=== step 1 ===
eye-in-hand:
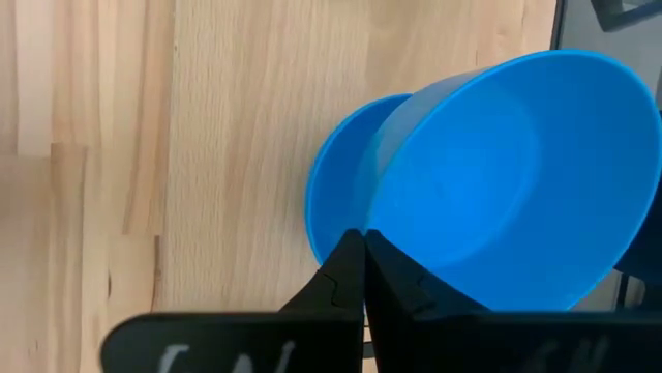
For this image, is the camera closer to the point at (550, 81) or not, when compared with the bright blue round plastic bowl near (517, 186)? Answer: Yes.
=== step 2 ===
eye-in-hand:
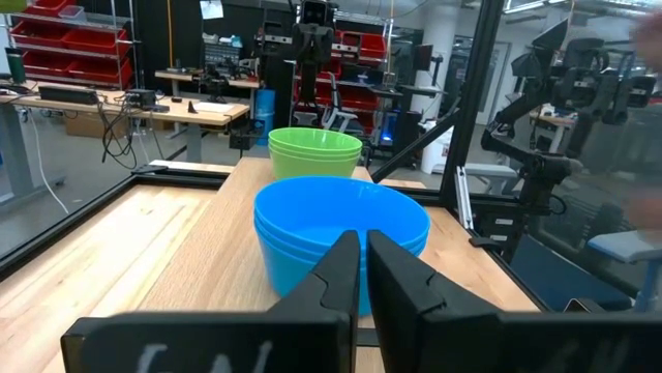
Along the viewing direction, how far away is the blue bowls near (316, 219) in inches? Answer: 11.0
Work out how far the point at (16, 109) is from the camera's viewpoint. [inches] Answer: 87.3
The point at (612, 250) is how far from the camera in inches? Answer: 32.2
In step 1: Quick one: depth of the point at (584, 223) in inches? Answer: 5.8
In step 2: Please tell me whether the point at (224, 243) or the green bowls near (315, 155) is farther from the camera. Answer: green bowls near (315, 155)
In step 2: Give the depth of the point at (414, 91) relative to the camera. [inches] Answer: 142.5
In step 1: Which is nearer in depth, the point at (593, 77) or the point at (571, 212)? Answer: point at (593, 77)
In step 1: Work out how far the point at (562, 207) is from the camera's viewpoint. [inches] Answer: 6.1
